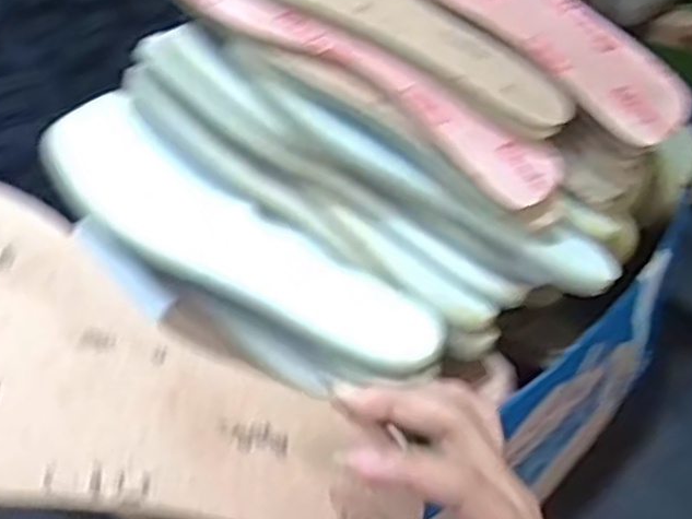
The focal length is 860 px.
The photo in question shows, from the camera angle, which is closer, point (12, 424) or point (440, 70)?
point (12, 424)

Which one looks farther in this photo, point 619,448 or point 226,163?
point 619,448

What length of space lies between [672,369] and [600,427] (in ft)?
0.461

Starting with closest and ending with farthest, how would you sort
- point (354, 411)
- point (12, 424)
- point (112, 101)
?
point (12, 424), point (354, 411), point (112, 101)

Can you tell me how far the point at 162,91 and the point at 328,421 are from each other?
0.767 ft

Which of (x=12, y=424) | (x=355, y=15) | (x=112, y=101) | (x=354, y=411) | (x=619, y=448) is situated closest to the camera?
(x=12, y=424)

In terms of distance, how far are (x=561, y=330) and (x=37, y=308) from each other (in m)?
0.364

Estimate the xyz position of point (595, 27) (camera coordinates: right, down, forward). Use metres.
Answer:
(0.143, -0.133, 0.481)

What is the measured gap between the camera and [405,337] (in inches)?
16.18

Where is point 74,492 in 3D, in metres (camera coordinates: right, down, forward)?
(-0.076, 0.065, 0.250)

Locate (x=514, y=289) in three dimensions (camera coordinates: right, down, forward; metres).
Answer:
(0.088, 0.015, 0.450)

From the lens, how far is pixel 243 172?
460 millimetres

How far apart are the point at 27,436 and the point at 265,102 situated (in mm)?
247

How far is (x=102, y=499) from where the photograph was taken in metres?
0.253

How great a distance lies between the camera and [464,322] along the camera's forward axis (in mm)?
434

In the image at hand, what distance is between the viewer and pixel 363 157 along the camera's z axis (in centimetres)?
45.2

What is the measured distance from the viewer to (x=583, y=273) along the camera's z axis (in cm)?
45.5

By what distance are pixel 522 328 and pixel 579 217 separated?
84 millimetres

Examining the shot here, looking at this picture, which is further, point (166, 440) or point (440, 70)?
point (440, 70)

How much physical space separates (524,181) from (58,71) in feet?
1.563

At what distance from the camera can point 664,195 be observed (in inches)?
21.48

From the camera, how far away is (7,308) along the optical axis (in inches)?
10.29

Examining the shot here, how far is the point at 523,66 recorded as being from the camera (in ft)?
1.490
